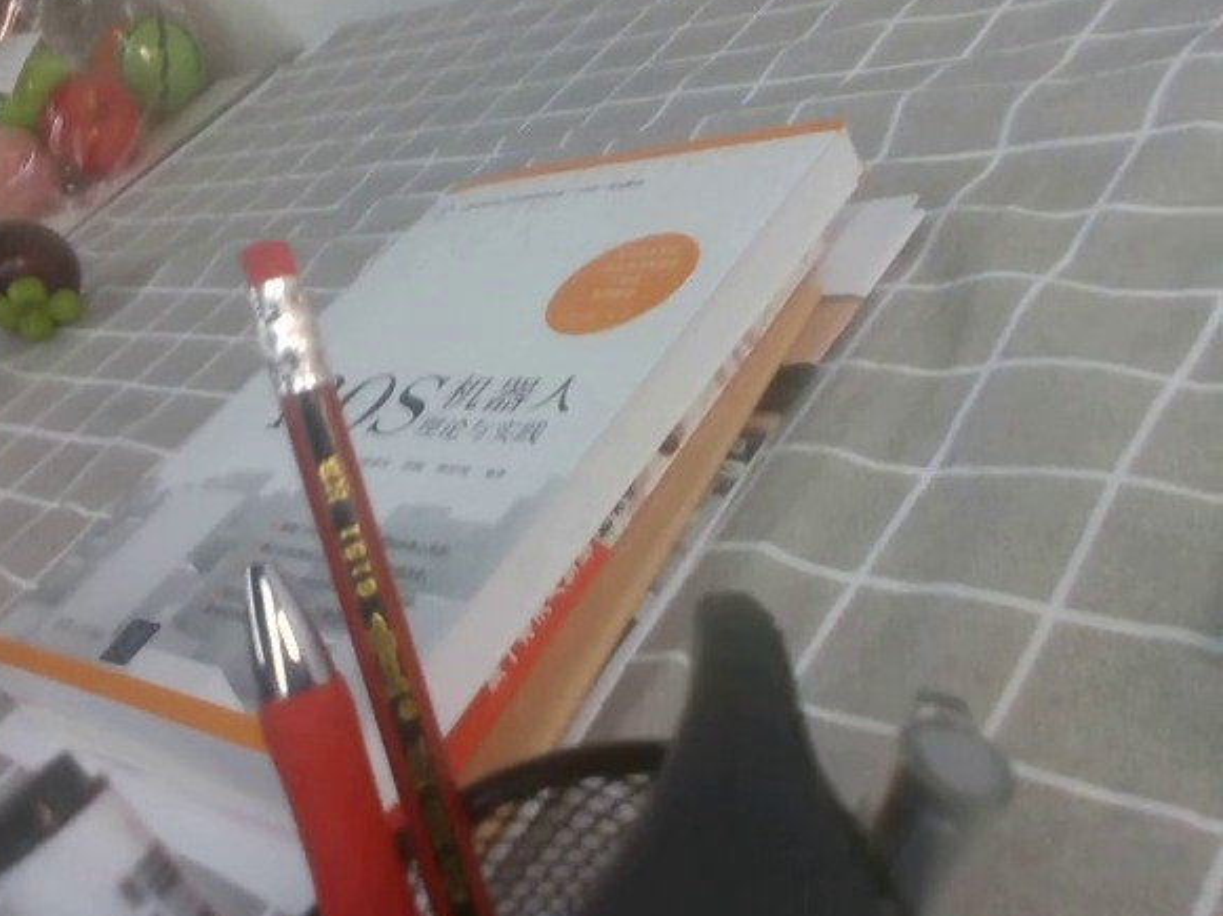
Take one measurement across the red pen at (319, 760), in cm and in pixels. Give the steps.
Physical size ≈ 1.1 cm
Edges: (278, 774), (364, 747)
Size in pixels = √((364 - 278)² + (774 - 747)²) = 90 px
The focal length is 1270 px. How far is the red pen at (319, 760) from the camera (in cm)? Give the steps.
Distance from the camera = focal length · physical size / size in pixels = 1270 · 1.1 / 90 = 15.5 cm
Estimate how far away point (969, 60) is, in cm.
49.5
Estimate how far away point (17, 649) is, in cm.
38.0
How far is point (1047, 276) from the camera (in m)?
0.365
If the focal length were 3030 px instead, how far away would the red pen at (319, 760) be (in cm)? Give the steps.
Distance from the camera = focal length · physical size / size in pixels = 3030 · 1.1 / 90 = 37.0 cm
